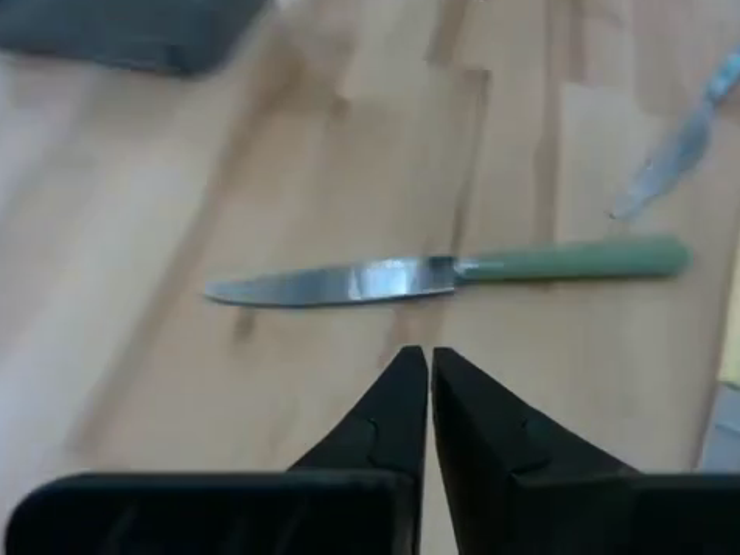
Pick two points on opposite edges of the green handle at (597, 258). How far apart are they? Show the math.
Physical size ~ 10.8 cm
Edges: (457, 264), (688, 255)
Apparent size = sqrt((688 - 457)**2 + (264 - 255)**2) = 231 px
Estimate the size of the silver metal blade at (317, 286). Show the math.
Physical size ~ 10.9 cm
Edges: (214, 299), (455, 271)
Apparent size = sqrt((455 - 214)**2 + (299 - 271)**2) = 243 px
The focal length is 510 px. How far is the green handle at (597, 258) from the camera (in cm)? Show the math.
Depth = focal length * physical size / apparent size = 510 * 10.8 / 231 = 23.8 cm
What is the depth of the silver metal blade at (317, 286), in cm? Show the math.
Depth = focal length * physical size / apparent size = 510 * 10.9 / 243 = 22.9 cm
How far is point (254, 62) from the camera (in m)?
0.32
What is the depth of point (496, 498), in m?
0.07
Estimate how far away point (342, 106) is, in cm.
29.3
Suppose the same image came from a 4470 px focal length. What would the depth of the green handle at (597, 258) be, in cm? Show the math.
Depth = focal length * physical size / apparent size = 4470 * 10.8 / 231 = 209.0 cm
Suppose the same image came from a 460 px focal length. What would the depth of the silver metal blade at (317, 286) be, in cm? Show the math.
Depth = focal length * physical size / apparent size = 460 * 10.9 / 243 = 20.6 cm
